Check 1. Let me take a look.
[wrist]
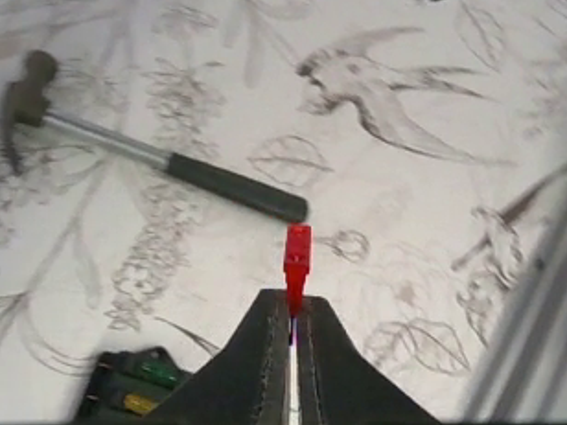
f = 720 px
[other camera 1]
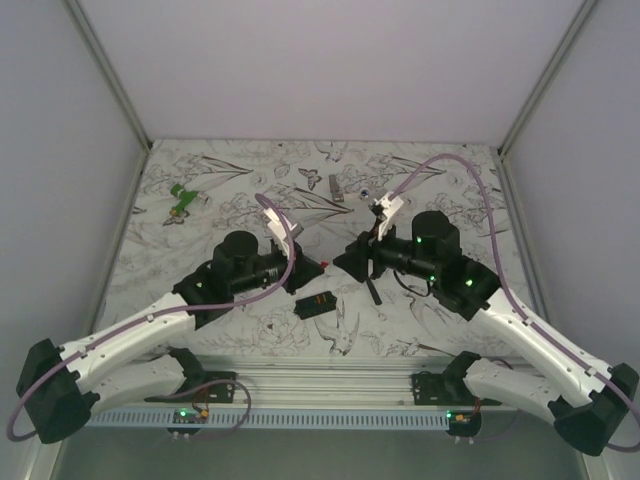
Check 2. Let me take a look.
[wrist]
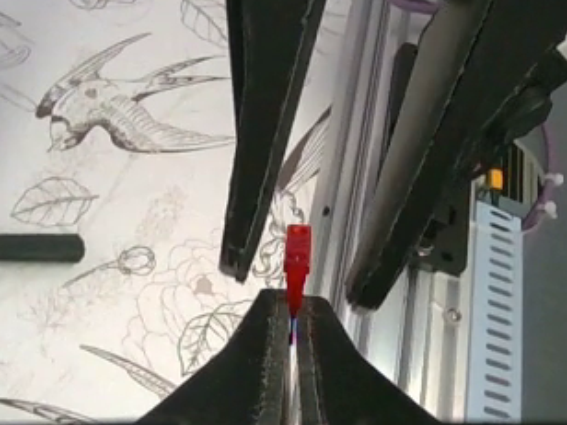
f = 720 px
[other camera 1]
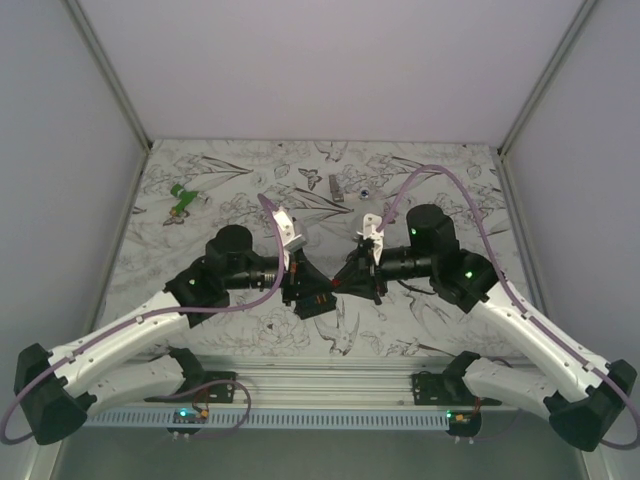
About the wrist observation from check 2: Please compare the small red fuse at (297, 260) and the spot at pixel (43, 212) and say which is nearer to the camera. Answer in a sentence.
When the small red fuse at (297, 260) and the spot at pixel (43, 212) are compared by distance to the camera, the closer is the small red fuse at (297, 260).

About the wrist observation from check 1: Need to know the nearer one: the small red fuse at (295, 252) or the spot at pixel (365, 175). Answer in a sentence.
Of the small red fuse at (295, 252) and the spot at pixel (365, 175), nearest the camera position is the small red fuse at (295, 252).

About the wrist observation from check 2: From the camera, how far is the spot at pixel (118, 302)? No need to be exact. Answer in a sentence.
The camera sees the spot at pixel (118, 302) at a depth of 411 mm.

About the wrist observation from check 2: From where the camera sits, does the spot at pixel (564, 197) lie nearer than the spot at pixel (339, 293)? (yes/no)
No.

